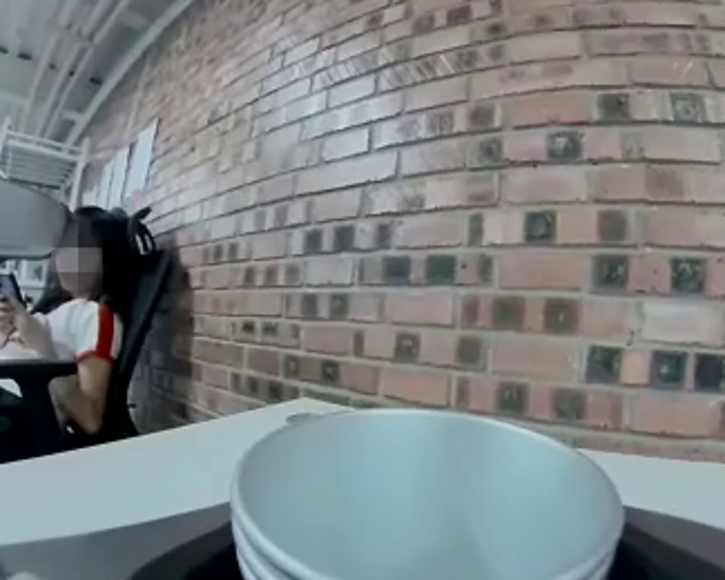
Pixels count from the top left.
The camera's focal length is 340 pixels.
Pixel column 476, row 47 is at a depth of 0.466 metres.
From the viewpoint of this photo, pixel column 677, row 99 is 0.288 metres away.
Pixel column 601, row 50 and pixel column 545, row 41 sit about 0.085 metres from each other.
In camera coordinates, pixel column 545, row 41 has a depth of 0.400 metres.
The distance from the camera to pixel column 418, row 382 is 0.467 metres.
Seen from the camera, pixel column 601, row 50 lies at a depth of 0.350 metres.
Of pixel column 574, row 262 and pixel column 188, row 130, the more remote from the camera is pixel column 188, row 130.
